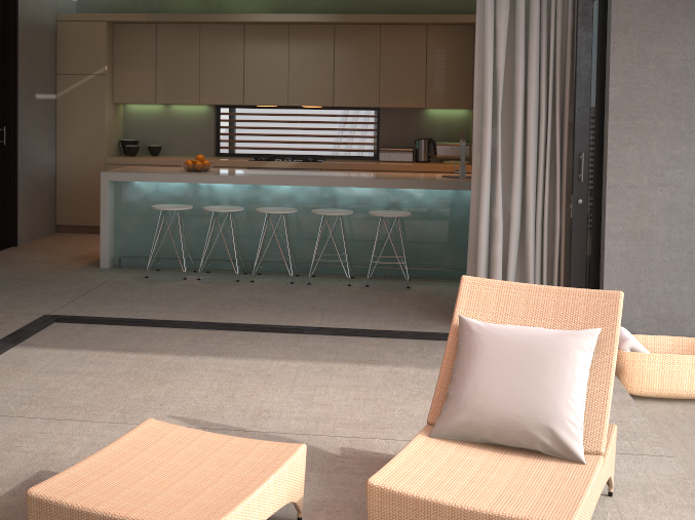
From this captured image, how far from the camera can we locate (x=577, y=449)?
3520 mm

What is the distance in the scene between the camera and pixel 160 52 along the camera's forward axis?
1032 cm

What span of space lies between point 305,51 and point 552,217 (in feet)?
15.6

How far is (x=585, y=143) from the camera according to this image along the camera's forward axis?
19.7 feet

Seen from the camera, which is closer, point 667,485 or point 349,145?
point 667,485

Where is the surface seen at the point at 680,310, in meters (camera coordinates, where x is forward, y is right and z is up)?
(5.93, 2.10, -0.31)

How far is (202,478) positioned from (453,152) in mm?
7640

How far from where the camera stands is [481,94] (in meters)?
6.25

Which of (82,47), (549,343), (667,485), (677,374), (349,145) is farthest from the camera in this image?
(349,145)

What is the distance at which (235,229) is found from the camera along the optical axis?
27.7 feet

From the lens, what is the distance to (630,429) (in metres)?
4.72

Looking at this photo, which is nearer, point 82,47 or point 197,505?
point 197,505

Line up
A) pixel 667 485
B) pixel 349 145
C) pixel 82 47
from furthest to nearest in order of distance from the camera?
pixel 349 145
pixel 82 47
pixel 667 485

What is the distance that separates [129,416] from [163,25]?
6683 mm

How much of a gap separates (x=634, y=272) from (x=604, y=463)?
8.26 ft

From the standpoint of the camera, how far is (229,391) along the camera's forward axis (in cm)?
511

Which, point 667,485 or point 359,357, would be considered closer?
point 667,485

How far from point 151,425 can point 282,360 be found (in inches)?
79.7

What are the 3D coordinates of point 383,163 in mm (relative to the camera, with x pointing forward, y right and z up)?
(10184, 404, 1084)

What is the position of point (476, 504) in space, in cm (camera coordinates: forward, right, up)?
(315, 42, -80)

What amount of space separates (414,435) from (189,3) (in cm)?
753

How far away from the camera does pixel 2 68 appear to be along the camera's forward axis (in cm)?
918

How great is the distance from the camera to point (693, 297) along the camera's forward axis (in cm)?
591
